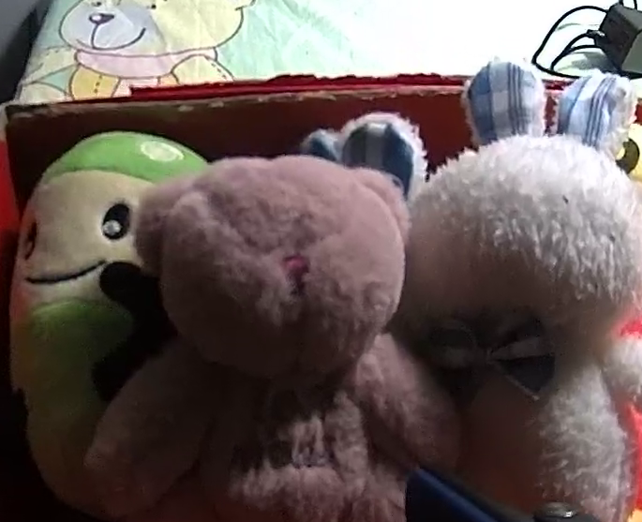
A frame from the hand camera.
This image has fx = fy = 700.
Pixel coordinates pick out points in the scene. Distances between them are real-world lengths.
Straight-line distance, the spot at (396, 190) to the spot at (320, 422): 6.8 centimeters.
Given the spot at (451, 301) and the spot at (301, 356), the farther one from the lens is the spot at (451, 301).
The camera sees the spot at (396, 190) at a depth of 19.5 centimeters.
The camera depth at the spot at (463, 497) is 11.5 centimeters.
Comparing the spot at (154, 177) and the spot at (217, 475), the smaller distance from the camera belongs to the spot at (217, 475).
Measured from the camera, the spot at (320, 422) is 17.0 centimeters away.
